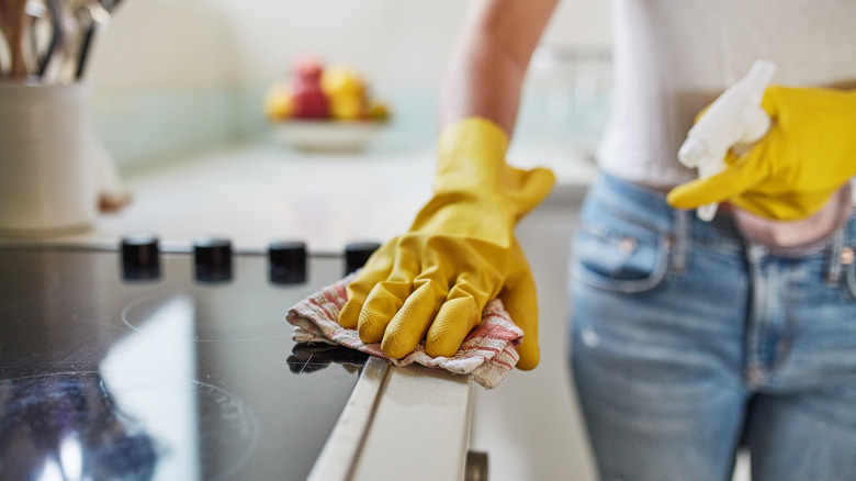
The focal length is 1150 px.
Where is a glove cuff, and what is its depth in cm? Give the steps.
Position in the image: (470, 145)
Edges: (439, 154), (507, 135)
Span in the image = √((507 - 439)² + (154 - 135)²) = 71 px
Physical span ≈ 7.3 cm
Distance = focal length · physical span / span in the image = 1150 · 7.3 / 71 = 118.2 cm
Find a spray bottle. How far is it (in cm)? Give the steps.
Position in the image: (728, 126)
Edges: (697, 213), (768, 60)
Span in the image = √((768 - 697)² + (213 - 60)²) = 169 px
Physical span ≈ 16.1 cm
Distance = focal length · physical span / span in the image = 1150 · 16.1 / 169 = 109.6 cm
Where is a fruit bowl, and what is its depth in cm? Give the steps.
Position in the image: (326, 135)
Edges: (272, 134), (379, 133)
Span in the image = √((379 - 272)² + (134 - 133)²) = 107 px
Physical span ≈ 22.3 cm
Distance = focal length · physical span / span in the image = 1150 · 22.3 / 107 = 239.7 cm
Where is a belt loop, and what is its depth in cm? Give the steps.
Position in the image: (680, 239)
Edges: (677, 271), (684, 211)
Span in the image = √((684 - 677)² + (271 - 211)²) = 60 px
Physical span ≈ 7.0 cm
Distance = focal length · physical span / span in the image = 1150 · 7.0 / 60 = 134.2 cm
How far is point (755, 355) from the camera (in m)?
1.305
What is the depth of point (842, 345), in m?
1.287
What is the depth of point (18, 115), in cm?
129.9
